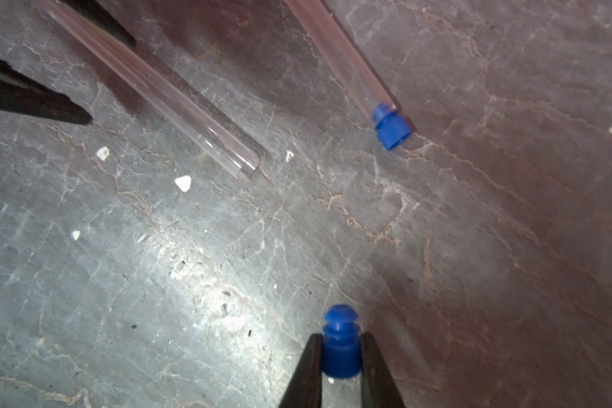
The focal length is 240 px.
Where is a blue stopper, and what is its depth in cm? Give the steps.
Pixel: (340, 331)
Edge pixels: (322, 341), (360, 341)
Apparent span = 360 − 322 = 38 px
Actual span ≈ 1.4 cm
Distance = focal length × actual span / apparent span = 240 × 1.4 / 38 = 8.8 cm
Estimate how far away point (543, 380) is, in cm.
12.7
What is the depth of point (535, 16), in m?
0.14
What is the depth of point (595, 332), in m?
0.13
